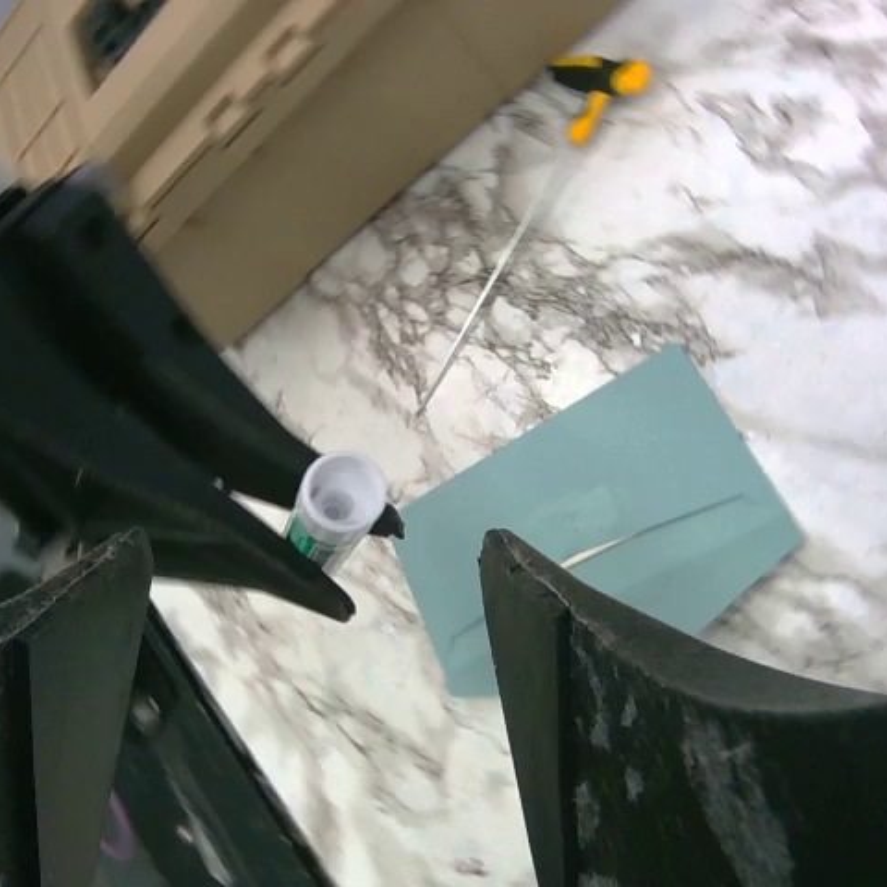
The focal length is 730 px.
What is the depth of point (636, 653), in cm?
8.1
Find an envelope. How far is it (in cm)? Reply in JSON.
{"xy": [642, 472], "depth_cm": 41.6}
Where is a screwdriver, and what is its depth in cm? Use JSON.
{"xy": [605, 78], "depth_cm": 44.8}
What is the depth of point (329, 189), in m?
0.512
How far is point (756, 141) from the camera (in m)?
0.410
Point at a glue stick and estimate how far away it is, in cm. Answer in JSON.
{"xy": [342, 490], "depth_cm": 17.0}
